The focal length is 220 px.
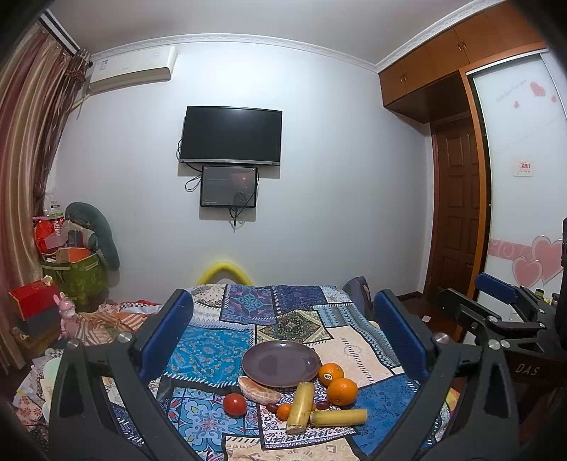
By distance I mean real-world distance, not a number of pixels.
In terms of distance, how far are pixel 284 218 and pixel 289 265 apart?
371 mm

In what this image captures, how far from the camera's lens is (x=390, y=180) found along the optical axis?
187.6cm

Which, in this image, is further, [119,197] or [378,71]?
[378,71]

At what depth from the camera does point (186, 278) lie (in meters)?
1.509

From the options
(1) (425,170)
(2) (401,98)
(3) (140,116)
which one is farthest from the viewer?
(1) (425,170)

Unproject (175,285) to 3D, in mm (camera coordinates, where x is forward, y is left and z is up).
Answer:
(1489, 839, -442)

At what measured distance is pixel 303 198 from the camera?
1.676 meters

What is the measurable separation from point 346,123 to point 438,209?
1333 mm

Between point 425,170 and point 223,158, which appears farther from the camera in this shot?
point 425,170

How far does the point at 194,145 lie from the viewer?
53.79 inches

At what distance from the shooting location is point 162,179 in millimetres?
1398

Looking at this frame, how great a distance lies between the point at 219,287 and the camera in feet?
2.781

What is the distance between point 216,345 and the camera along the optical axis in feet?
1.723

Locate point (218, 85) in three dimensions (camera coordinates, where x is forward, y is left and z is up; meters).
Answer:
(1.414, 0.529, 1.143)

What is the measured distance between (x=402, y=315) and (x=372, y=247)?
196.3 cm

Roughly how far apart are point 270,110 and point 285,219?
847mm

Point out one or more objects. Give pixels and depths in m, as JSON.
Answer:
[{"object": "patchwork-covered table", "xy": [227, 346], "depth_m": 0.540}, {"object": "wooden door", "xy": [461, 220], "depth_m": 1.607}, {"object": "peeled citrus", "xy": [259, 391], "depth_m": 0.358}, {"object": "small orange fruit", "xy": [284, 411], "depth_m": 0.300}, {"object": "TV", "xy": [230, 137], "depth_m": 1.425}, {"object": "red tomato", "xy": [235, 404], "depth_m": 0.301}]

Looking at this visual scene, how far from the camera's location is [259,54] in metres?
1.452
